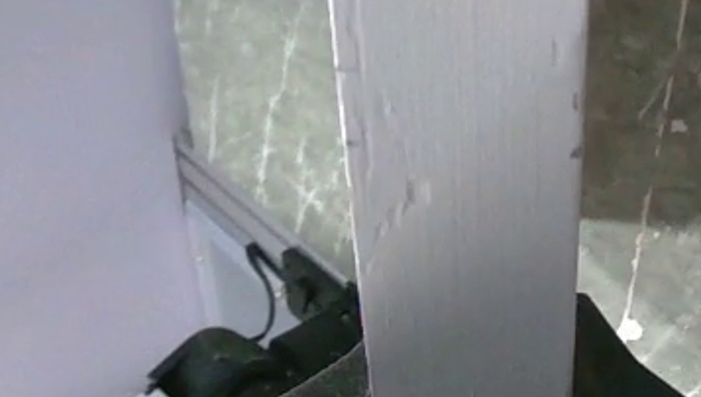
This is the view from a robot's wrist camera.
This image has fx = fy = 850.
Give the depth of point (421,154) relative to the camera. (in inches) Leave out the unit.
3.0
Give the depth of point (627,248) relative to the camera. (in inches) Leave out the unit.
16.5
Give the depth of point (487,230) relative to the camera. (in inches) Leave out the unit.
3.0
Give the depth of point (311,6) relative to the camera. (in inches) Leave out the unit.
23.2
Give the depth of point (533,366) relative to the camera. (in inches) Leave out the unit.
3.2
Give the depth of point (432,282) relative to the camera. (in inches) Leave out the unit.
3.2
